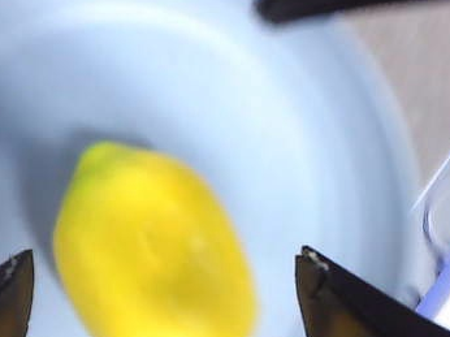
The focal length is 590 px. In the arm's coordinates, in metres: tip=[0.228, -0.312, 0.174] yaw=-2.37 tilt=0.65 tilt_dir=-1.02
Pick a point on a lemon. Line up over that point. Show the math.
Lemon: pixel (155, 277)
Spot straight below the gripper: (130, 302)
Offset right in the picture ~ 0.009 m
Offset up in the picture ~ 0.008 m
Picture right, in the arm's axes = (cos(yaw), sin(yaw)) = (cos(-2.37), sin(-2.37)) = (-0.717, -0.697)
Picture up, in the arm's axes = (-sin(yaw), cos(yaw)) = (0.697, -0.717)
Move = offset right * picture right + offset up * picture up = 0.009 * (-0.717, -0.697) + 0.008 * (0.697, -0.717) = (-0.001, -0.012) m
Goal = tip + move = (0.228, -0.312) + (-0.001, -0.012) = (0.227, -0.324) m
Length of the move = sqrt((-0.001)**2 + (-0.012)**2) = 0.012 m
Lined up to begin with (within 0.02 m)? 0.012 < 0.02, so yes
